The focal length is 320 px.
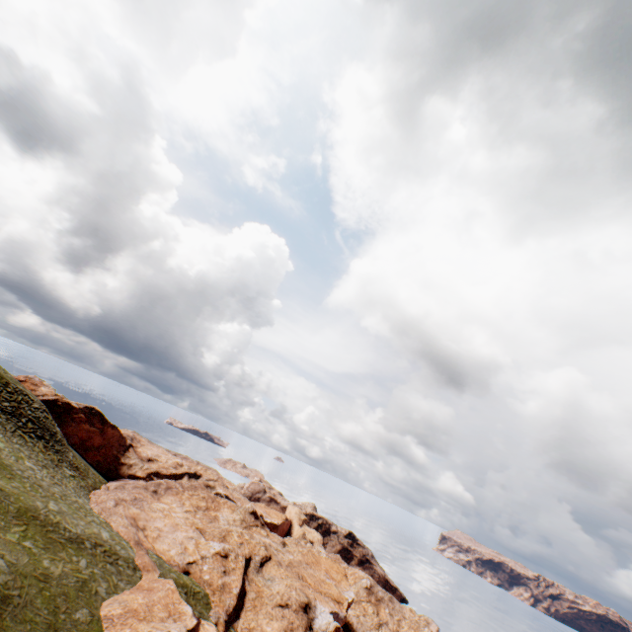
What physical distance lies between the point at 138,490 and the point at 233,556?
1833cm

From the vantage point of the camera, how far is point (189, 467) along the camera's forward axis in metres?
76.1

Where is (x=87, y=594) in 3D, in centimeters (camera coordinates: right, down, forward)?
(-1408, 1719, 1947)

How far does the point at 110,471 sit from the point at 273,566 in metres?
34.8

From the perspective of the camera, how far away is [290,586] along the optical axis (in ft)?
119

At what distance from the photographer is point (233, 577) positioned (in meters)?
35.1

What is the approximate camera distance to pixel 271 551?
43688 millimetres

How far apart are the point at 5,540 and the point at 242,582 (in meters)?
25.6

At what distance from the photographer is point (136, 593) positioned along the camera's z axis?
2203 cm

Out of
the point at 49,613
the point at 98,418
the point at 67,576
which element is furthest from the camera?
the point at 98,418

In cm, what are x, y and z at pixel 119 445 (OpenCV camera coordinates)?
(-3894, 2580, 6278)

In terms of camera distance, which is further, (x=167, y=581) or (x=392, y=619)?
(x=392, y=619)

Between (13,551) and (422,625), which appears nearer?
(13,551)

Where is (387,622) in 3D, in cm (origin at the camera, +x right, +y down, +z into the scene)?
(1247, 5340, 5503)

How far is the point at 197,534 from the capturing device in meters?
40.8

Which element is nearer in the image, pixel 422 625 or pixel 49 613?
pixel 49 613

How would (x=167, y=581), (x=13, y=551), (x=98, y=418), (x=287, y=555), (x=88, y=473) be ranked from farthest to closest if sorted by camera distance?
(x=98, y=418), (x=287, y=555), (x=88, y=473), (x=167, y=581), (x=13, y=551)

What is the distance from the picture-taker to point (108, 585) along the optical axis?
72.1 feet

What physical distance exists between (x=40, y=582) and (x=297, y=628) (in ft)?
83.1

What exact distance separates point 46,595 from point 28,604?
165 centimetres

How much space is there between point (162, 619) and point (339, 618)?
1021 inches

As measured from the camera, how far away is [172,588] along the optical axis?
24516mm

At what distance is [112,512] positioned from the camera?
1353 inches
